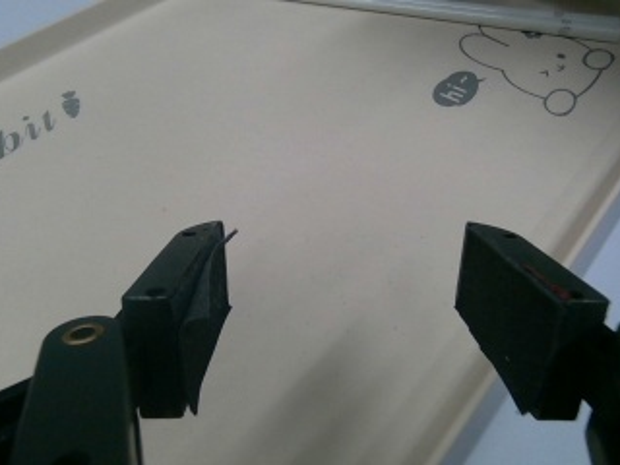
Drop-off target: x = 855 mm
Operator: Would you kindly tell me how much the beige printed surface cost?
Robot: I'm sorry, but its price can't be told from the photo.
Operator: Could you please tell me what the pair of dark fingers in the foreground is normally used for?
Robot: Gripping and holding objects
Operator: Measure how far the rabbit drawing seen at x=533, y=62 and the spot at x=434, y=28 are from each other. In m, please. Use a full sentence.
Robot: The segment joining the rabbit drawing seen at x=533, y=62 and the spot at x=434, y=28 has a length of 0.057 metres.
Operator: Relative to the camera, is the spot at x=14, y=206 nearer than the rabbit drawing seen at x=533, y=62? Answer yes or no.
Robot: Yes
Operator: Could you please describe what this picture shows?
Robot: Two dark gripper fingers are held open over an empty beige surface with raised edges, which has a cartoon animal, a speech bubble and some lettering printed on it.
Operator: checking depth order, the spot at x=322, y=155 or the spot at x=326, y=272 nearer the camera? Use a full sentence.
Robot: Comparing the spot at x=322, y=155 with the spot at x=326, y=272, the nearer to the camera is the spot at x=326, y=272.
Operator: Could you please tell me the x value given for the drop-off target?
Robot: The drop-off target's x value is 855 mm.
